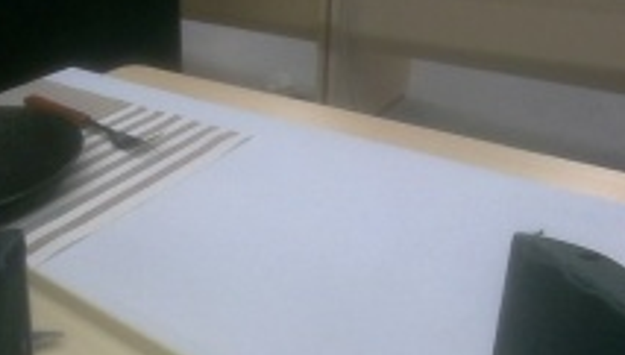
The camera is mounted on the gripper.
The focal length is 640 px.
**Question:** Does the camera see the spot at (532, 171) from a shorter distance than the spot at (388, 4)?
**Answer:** Yes.

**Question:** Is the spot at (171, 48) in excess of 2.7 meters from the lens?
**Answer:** No.

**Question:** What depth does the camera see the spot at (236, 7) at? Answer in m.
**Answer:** 1.477

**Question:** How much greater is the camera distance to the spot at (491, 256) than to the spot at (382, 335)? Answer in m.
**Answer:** 0.077

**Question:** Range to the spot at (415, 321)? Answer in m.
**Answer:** 0.376

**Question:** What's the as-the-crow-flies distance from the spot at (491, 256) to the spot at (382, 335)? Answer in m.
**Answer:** 0.114

